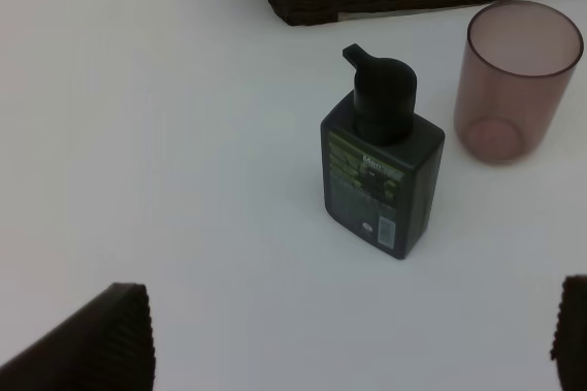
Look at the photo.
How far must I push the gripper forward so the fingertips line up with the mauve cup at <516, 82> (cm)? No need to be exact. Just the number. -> 25
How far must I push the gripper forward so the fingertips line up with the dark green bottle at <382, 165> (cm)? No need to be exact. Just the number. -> 20
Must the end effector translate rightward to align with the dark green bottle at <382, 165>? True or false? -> True.
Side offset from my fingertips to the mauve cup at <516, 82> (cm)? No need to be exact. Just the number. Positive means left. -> -10
